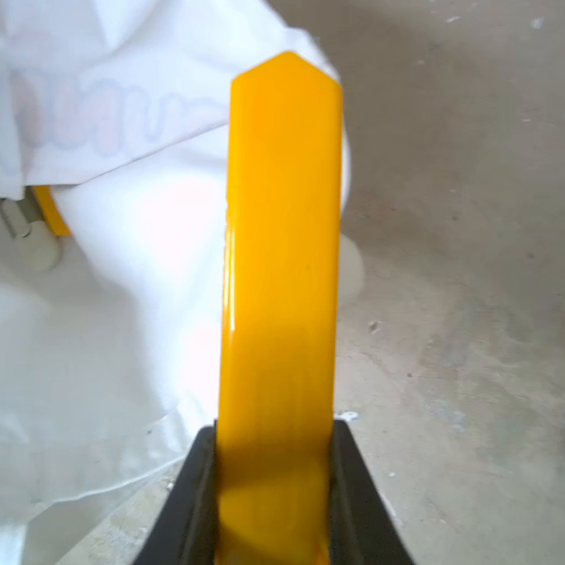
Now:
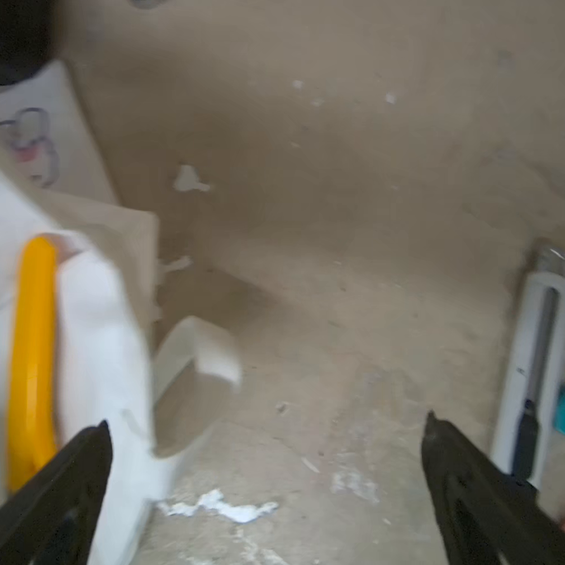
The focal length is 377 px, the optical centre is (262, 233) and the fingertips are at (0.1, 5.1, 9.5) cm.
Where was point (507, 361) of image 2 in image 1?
out of view
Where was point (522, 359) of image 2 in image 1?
out of view
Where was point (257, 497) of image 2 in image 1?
[339, 404]
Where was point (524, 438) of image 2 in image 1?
out of view
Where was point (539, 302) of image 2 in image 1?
out of view
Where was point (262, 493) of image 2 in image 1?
[344, 402]
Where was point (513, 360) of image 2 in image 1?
out of view
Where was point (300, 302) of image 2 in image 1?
[406, 225]
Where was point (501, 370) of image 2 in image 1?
out of view
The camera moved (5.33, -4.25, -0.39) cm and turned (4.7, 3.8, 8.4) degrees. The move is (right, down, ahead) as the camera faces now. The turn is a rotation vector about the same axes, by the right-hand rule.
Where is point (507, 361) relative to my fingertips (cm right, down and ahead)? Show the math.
In image 1: out of view, so can't triangulate
Depth by eye ≈ 24.2 cm
Right of the camera ≈ 15.7 cm
Down from the camera ≈ 7.7 cm
Offset = (right, down, depth) - fingertips = (15.7, 7.7, 24.2) - (0.1, 5.1, 9.5) = (15.6, 2.6, 14.7) cm
Is that point where the fingertips would close? no
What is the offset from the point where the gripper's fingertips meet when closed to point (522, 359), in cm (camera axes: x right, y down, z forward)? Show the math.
In image 1: out of view, so can't triangulate
Depth by eye ≈ 23.1 cm
Right of the camera ≈ 16.0 cm
Down from the camera ≈ 7.2 cm
Offset = (right, down, depth) - fingertips = (16.0, 7.2, 23.1) - (0.1, 5.1, 9.5) = (15.9, 2.1, 13.6) cm
Is that point where the fingertips would close? no
